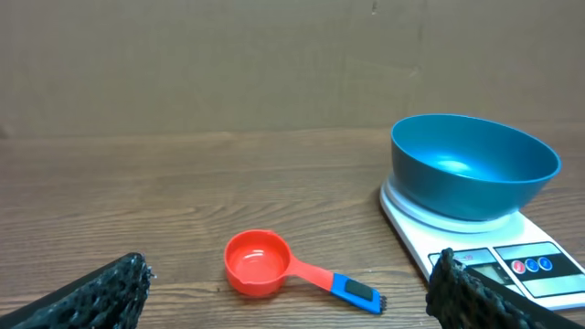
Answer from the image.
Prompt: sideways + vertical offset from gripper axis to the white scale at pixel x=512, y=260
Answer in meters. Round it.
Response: 0.22 meters right and 0.14 meters down

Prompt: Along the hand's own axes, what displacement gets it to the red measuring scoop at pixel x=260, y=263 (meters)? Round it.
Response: 0.03 meters left, 0.15 meters down and 0.15 meters forward

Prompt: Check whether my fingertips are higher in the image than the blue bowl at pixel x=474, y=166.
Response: no

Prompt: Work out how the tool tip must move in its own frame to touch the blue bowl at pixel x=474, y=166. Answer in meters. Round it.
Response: 0.24 meters right, 0.10 meters down and 0.28 meters forward

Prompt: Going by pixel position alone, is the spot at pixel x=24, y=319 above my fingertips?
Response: no

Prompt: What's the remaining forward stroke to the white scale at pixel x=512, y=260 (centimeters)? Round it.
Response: 15 centimeters

